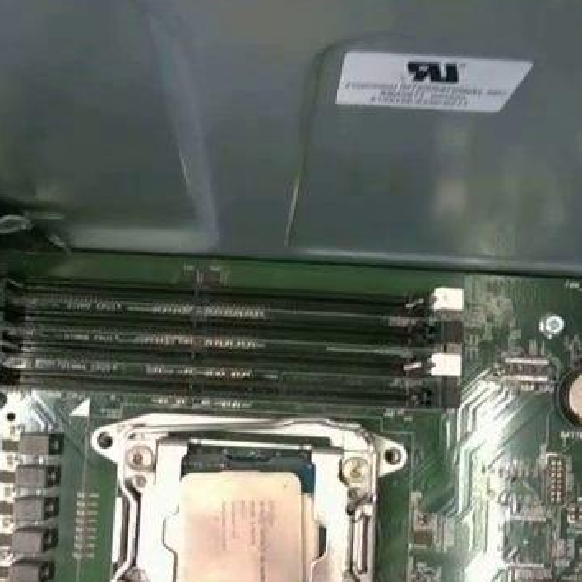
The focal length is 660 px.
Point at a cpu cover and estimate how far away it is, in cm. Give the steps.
Position in the image: (152, 530)
Edges: (114, 530), (373, 539)
Span in pixels = √((373 − 114)² + (539 − 530)²) = 259 px
Actual span ≈ 8.2 cm
Depth = focal length × actual span / span in pixels = 660 × 8.2 / 259 = 20.9 cm
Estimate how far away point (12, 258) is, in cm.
21.8
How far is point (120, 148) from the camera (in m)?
0.147
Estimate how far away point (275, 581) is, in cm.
20.3
